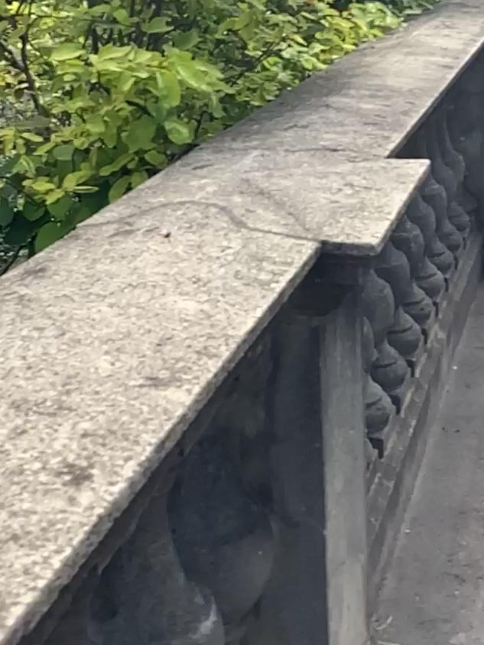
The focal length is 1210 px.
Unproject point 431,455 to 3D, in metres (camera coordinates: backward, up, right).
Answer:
(-3.35, -0.35, 0.51)

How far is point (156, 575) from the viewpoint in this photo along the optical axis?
1.54m

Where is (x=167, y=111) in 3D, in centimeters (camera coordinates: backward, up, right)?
(-246, 43, -15)

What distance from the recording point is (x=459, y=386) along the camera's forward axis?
3.80 m

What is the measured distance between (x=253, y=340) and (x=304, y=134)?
56 cm

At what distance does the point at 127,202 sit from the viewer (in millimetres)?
1737

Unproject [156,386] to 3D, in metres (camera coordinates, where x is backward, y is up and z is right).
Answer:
(-1.11, -0.06, -0.08)

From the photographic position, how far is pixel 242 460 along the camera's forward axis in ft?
5.79

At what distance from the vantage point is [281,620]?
6.44 ft

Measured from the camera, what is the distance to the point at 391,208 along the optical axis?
1.77m

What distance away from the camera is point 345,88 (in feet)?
8.61

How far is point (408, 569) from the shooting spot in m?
2.84

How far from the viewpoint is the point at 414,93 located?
2.59 m
